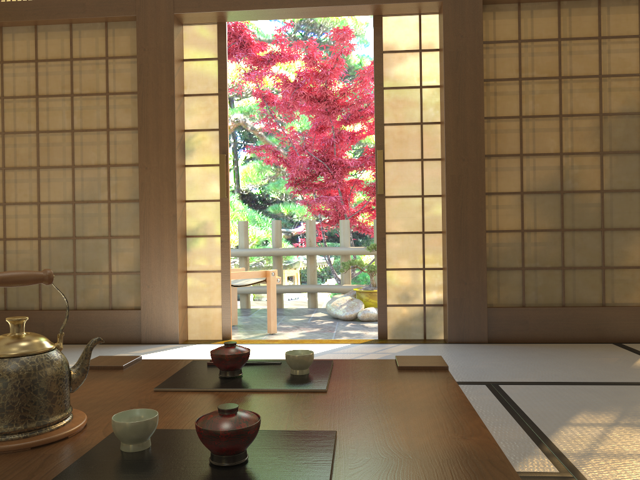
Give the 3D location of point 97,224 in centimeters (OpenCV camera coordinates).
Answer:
(-155, -11, 387)

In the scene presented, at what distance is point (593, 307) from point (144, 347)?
2911 mm

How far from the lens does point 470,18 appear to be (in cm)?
358

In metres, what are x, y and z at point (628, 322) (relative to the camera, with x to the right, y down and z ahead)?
(1.98, 0.53, 3.56)

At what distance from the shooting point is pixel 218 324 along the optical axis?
154 inches

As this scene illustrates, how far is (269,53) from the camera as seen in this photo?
23.4ft

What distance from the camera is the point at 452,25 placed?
3.59m

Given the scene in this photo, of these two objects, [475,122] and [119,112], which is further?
[119,112]

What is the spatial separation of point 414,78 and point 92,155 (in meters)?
2.30

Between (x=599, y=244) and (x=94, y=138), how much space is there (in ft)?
11.4

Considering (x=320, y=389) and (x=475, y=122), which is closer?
(x=320, y=389)

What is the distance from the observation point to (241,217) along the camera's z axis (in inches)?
389

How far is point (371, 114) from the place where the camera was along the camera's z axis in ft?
22.6

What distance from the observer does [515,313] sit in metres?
3.61

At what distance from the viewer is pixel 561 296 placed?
11.9ft

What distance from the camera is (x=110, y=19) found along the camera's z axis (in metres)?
3.80

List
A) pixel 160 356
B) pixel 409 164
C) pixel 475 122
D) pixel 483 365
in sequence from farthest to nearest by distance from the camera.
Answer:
pixel 409 164
pixel 475 122
pixel 160 356
pixel 483 365

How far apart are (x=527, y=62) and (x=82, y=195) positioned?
3.15 m

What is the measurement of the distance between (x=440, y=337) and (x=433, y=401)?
107 inches

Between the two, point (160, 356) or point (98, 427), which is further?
point (160, 356)

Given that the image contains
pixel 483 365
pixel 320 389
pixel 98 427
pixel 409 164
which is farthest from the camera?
pixel 409 164

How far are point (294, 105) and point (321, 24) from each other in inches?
176

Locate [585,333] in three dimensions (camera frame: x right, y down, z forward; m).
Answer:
(1.72, 0.60, 3.58)
